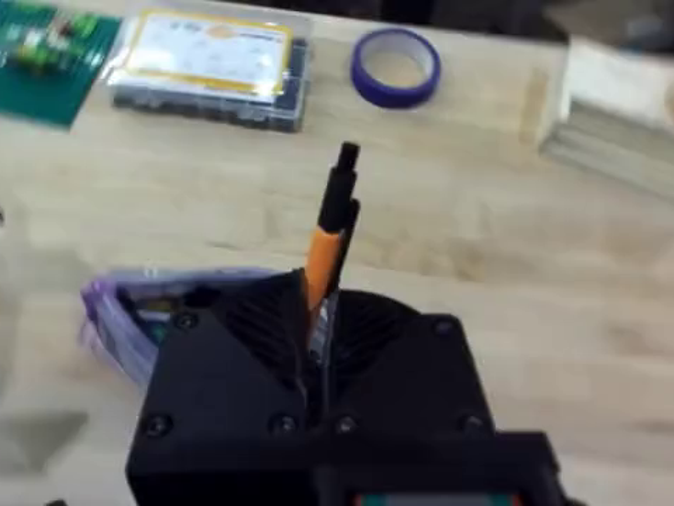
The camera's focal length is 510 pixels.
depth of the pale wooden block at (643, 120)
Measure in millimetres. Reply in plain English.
I'd say 515 mm.
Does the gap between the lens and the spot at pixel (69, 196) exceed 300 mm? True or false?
True.
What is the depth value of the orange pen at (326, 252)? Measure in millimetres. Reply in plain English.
The depth is 192 mm.
